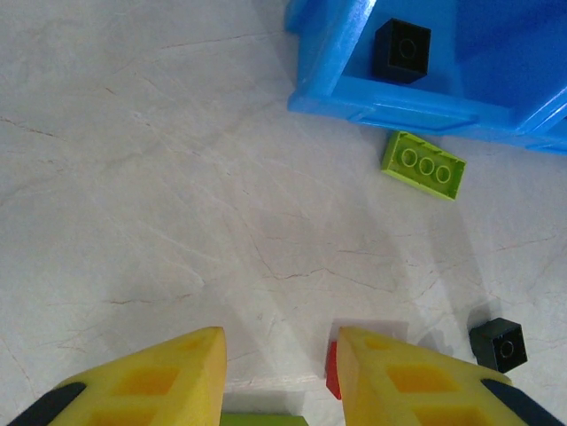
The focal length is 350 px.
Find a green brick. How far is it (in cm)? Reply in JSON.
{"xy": [412, 160], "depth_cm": 25.1}
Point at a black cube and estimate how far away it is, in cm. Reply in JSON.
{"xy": [400, 61], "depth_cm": 22.7}
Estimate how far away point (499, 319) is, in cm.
28.3
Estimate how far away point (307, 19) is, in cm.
20.8
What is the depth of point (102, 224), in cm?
20.1
